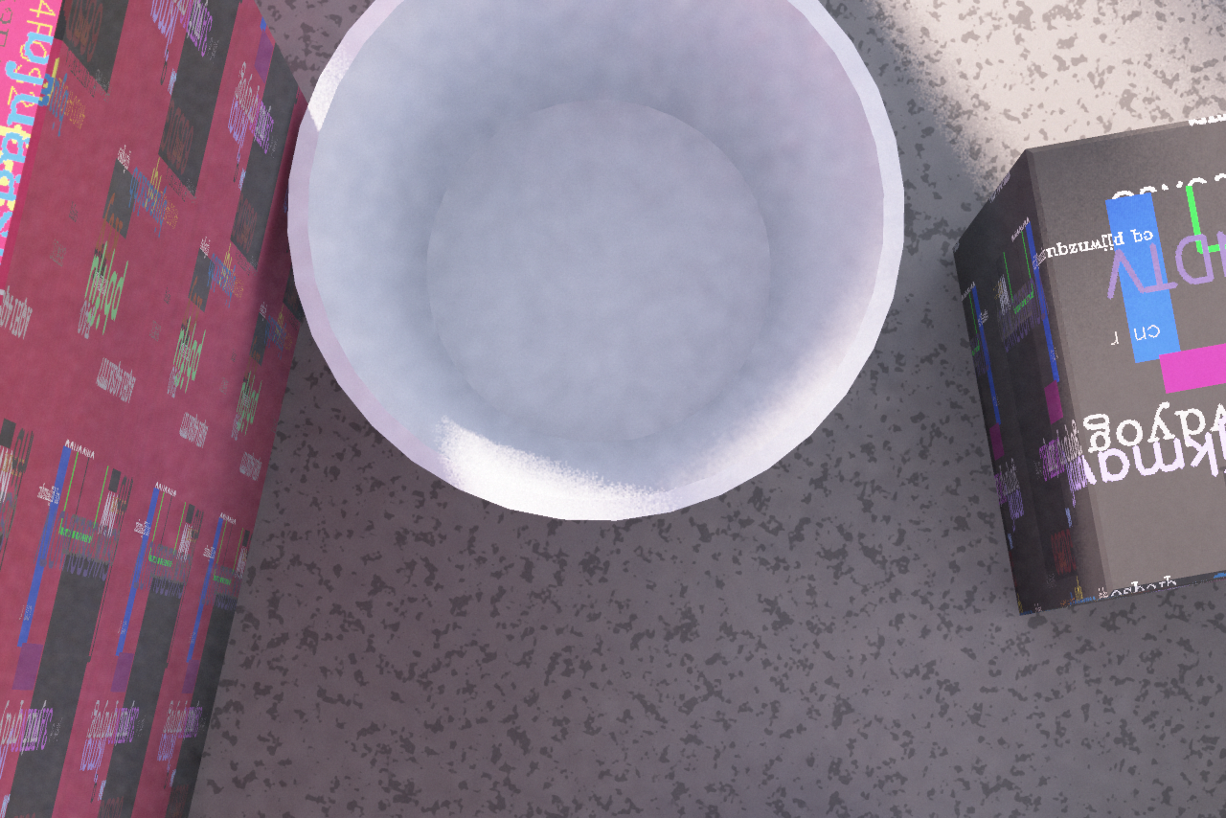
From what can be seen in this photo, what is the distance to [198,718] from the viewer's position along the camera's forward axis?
2.106ft

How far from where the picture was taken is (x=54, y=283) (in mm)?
407

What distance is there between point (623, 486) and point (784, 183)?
71mm

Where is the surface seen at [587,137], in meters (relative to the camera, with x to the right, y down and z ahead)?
(-0.004, -0.045, 0.665)

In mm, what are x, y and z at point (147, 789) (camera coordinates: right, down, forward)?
(-69, 57, 591)

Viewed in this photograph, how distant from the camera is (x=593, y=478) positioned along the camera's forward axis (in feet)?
2.00

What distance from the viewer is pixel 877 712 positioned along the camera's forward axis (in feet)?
2.17

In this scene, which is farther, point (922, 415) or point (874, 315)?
point (922, 415)

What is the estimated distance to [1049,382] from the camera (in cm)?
56.6

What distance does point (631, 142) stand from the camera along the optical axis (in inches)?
26.18

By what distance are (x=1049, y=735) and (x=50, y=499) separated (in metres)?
0.27

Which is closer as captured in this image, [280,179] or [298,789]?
[280,179]

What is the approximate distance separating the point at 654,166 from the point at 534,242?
24mm

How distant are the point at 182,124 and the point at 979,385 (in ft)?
0.72

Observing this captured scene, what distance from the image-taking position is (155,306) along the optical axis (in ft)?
1.59

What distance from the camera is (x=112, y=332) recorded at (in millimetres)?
455
